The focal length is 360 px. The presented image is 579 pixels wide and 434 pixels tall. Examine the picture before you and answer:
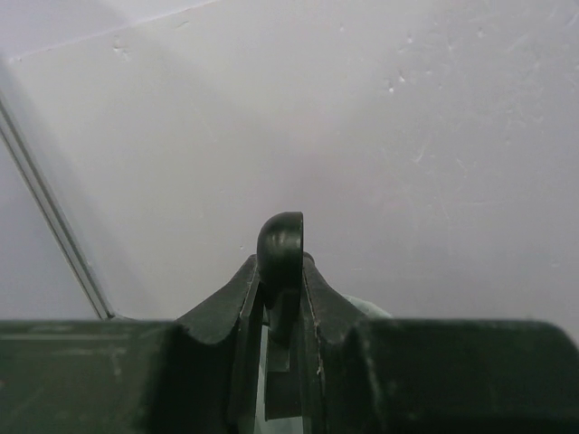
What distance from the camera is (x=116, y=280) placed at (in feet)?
2.707

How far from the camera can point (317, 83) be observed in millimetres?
408

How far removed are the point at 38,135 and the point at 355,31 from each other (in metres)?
0.651

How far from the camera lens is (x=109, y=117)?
0.584 metres

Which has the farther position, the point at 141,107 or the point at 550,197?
the point at 141,107

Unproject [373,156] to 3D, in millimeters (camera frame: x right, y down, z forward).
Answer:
(104, -76, 419)

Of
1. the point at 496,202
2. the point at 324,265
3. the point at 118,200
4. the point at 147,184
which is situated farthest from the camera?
the point at 118,200

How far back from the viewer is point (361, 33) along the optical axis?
364mm

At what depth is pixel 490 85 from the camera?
33.5cm

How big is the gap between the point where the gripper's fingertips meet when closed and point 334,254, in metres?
0.369

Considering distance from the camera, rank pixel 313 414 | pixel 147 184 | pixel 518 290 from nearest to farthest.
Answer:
1. pixel 313 414
2. pixel 518 290
3. pixel 147 184

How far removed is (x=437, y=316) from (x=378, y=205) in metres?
0.177

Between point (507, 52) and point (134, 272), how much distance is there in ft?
2.448

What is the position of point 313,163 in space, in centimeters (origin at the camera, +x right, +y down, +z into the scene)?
(3.7, -7.4, 45.7)

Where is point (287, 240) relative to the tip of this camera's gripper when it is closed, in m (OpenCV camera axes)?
(0.003, -0.013, -0.051)

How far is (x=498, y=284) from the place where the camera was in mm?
422

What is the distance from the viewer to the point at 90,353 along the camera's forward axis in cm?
3.2

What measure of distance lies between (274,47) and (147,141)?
0.272 m

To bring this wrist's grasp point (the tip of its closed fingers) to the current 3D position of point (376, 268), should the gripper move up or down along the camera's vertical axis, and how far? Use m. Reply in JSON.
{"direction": "down", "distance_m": 0.047}

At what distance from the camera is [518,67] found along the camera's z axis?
0.319 m

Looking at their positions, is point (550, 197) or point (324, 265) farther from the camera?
point (324, 265)

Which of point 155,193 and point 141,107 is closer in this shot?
point 141,107

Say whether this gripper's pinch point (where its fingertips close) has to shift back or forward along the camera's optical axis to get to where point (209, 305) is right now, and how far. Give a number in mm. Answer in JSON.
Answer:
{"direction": "back", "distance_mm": 58}

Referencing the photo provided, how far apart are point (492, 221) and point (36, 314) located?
2.905 ft

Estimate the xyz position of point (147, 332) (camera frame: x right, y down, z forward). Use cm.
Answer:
(-1.3, 1.1, 3.4)

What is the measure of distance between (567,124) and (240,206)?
1.321ft

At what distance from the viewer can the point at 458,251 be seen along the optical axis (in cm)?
42.6
